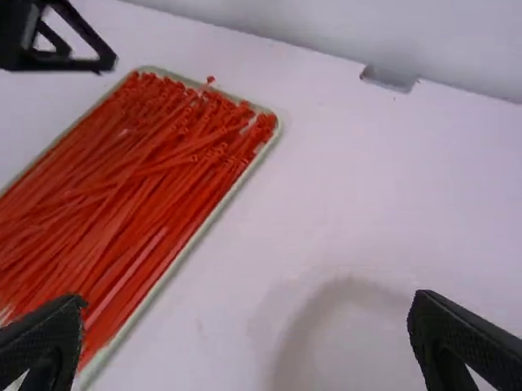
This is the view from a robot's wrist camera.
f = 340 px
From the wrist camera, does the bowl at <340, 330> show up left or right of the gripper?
For alignment with the bowl at <340, 330>, the direction of travel is right.
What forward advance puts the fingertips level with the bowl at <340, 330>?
Projected onto the approach axis, the distance from the fingertips to the bowl at <340, 330> comes to 0.130 m.
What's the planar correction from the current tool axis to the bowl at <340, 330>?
To line the gripper up with the bowl at <340, 330> in its own frame, it should move 0.077 m to the right and 0.156 m down.
